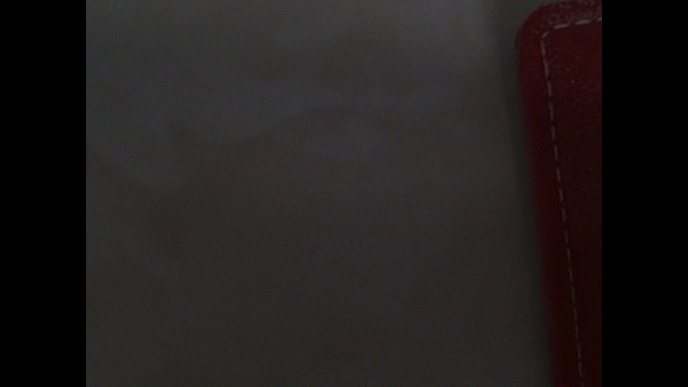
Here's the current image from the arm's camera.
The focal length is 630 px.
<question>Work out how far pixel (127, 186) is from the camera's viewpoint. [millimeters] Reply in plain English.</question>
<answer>Somewhere near 93 millimetres.</answer>
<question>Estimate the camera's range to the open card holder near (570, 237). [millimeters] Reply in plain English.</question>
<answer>90 millimetres, roughly.</answer>
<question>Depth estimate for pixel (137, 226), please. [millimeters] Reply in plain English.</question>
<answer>It's roughly 93 millimetres from the lens.</answer>
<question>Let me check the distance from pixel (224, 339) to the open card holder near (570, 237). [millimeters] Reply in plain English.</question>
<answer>They're about 53 millimetres apart.</answer>
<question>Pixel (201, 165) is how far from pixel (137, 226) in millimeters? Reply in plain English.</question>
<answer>Approximately 13 millimetres.</answer>
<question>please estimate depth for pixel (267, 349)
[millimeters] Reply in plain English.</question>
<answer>It's 95 millimetres away.</answer>
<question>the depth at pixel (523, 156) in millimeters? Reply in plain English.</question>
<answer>About 93 millimetres.</answer>
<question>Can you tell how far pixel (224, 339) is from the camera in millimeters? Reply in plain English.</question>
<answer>Its depth is about 94 millimetres.</answer>
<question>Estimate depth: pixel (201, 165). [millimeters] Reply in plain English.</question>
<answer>I'd estimate 92 millimetres.</answer>
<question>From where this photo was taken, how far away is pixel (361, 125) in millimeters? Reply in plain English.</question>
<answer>93 millimetres, roughly.</answer>
